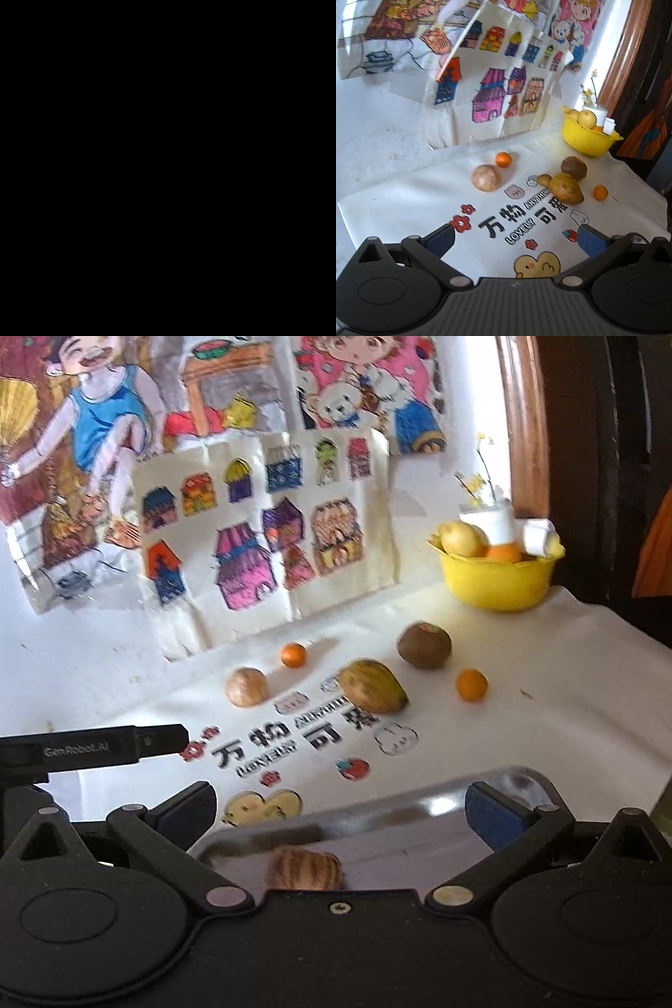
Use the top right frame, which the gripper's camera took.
From where the picture was taken, the brown round fruit at <573, 167> is about 41.0 centimetres away.
From where the picture was taken, the point at <478, 39> is about 25.1 centimetres away.
From where the picture was taken, the point at <619, 51> is about 49.4 centimetres away.
From where the picture was taken, the white printed cloth at <411, 207> is about 25.6 centimetres away.
